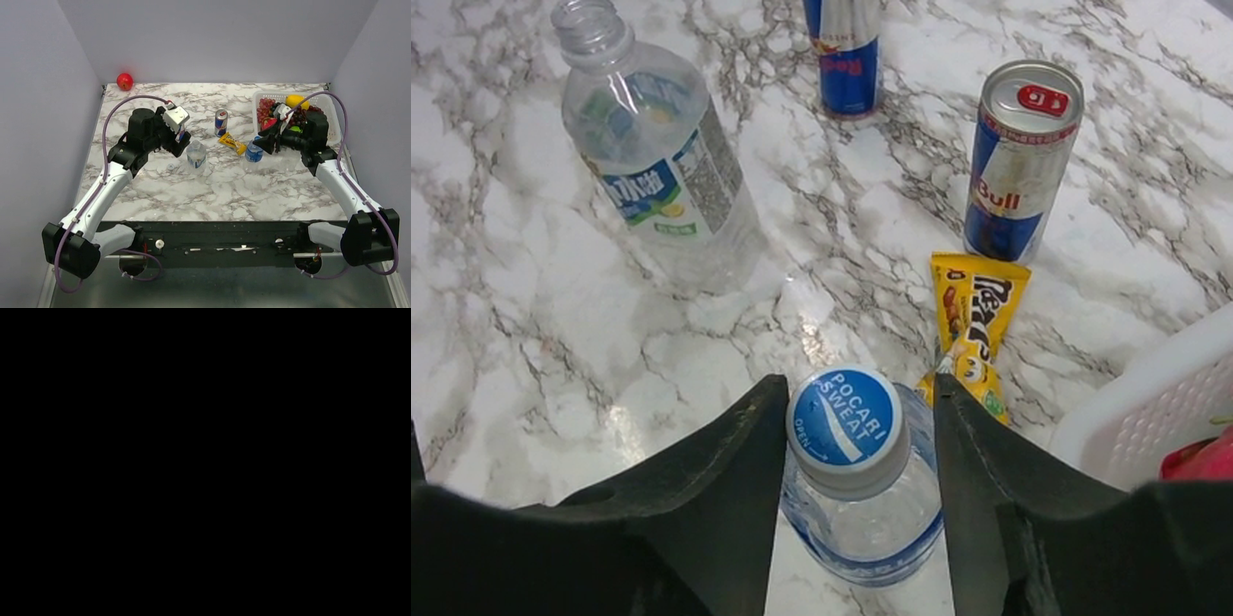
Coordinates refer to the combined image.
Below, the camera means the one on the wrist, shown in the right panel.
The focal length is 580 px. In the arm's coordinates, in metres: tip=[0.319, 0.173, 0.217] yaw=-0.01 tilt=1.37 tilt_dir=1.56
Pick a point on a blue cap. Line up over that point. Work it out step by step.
Blue cap: pixel (846, 425)
Spot straight below the gripper: (858, 389)
Offset right in the image: about -0.003 m
Offset up in the image: about -0.013 m
Image right, in the arm's axes = (cos(yaw), sin(yaw)) = (cos(-0.01), sin(-0.01)) = (1.000, -0.010)
Image up, in the arm's axes = (-sin(yaw), cos(yaw)) = (0.010, 1.000)
Move = offset right * image right + offset up * image up = -0.003 * (1.000, -0.010) + (-0.013) * (0.010, 1.000) = (-0.003, -0.013) m
New position = tip + move = (0.319, 0.173) + (-0.003, -0.013) = (0.316, 0.160) m
Length of the move = sqrt((-0.003)^2 + (-0.013)^2) = 0.013 m
Lined up before moving (within 0.02 m)? 0.013 < 0.02, so yes
